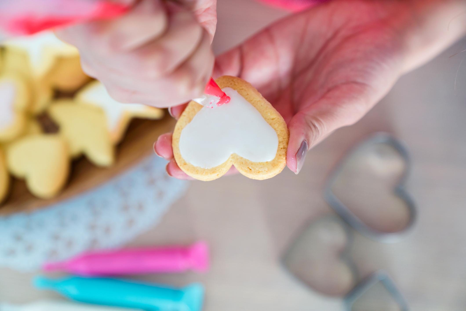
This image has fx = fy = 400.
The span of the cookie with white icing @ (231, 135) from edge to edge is 59 mm.
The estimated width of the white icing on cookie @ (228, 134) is 48 mm.
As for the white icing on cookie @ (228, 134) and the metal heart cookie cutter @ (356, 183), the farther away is the metal heart cookie cutter.
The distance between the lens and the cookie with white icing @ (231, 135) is 203 mm.
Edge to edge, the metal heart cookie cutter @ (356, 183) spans 76 mm.
